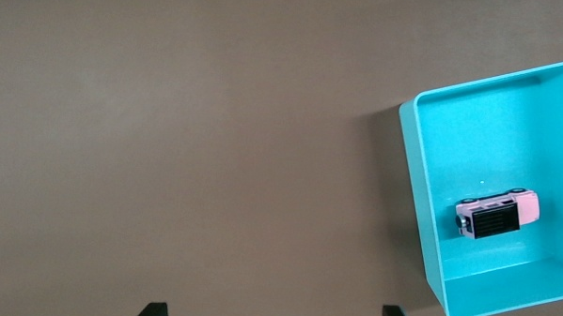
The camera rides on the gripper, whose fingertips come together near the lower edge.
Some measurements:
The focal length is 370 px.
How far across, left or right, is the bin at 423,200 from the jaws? 18.5 centimeters to the right.
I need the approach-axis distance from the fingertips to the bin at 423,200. 35.2 centimeters.
